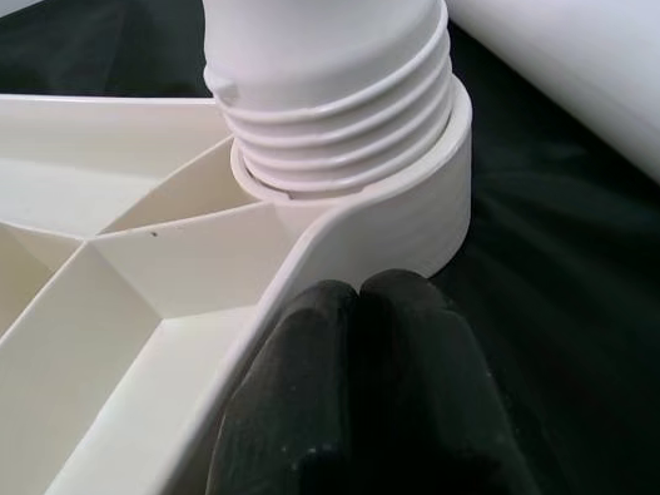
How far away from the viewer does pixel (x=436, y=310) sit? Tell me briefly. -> Maybe 7.2 centimetres.
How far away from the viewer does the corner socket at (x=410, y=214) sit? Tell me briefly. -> Somewhere near 10.7 centimetres.
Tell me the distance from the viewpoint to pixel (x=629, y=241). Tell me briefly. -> Its depth is about 12.4 centimetres.
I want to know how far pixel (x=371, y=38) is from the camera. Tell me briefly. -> 9.0 centimetres from the camera.
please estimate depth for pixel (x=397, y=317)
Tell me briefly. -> 7.3 centimetres.
